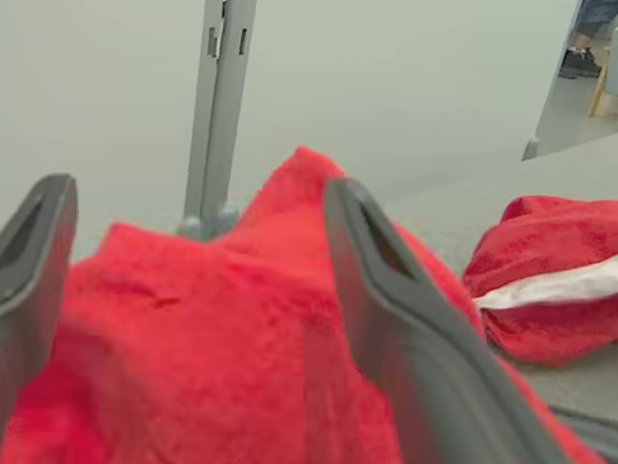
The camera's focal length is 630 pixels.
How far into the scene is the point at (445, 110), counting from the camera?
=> Approx. 1205 millimetres.
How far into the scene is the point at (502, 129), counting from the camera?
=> Approx. 1410 millimetres.
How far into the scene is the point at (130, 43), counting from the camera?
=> Approx. 659 millimetres.
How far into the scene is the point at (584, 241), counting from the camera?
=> Approx. 494 millimetres.
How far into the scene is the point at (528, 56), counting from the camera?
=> Approx. 1348 millimetres.
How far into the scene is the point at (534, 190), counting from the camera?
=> Approx. 805 millimetres.
